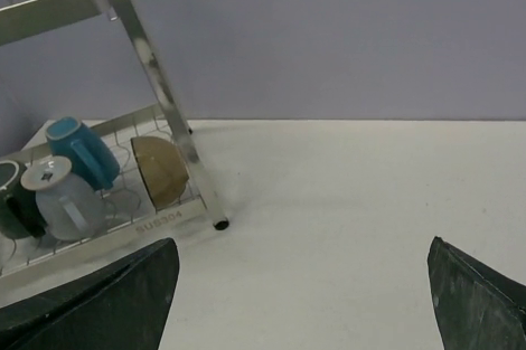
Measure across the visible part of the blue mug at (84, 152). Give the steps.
Physical span ~ 11.9 cm
Endpoints: (52, 124), (115, 179)
Span in pixels = sqrt((115 - 52)**2 + (179 - 124)**2) = 84 px
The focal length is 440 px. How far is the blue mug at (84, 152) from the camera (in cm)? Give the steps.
Depth = focal length * physical span / span in pixels = 440 * 11.9 / 84 = 62.3 cm
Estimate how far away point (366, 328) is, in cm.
53.7
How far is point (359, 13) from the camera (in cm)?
66.5
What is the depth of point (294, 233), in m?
0.651
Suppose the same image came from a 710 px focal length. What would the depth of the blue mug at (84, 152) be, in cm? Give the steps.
Depth = focal length * physical span / span in pixels = 710 * 11.9 / 84 = 100.6 cm
